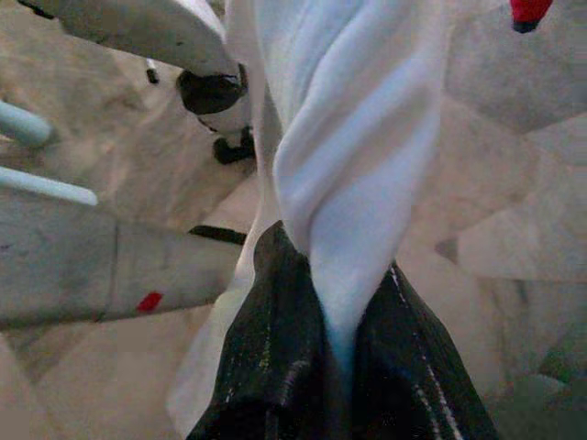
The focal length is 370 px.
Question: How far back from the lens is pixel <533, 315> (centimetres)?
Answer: 67.1 cm.

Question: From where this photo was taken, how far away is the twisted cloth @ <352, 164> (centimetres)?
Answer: 6.0 cm.

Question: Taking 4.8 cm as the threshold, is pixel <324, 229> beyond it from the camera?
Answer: Yes.

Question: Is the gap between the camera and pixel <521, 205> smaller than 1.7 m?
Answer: Yes.

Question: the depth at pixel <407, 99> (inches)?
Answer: 2.4 in.

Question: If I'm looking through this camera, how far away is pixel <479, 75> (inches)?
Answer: 30.0 in.

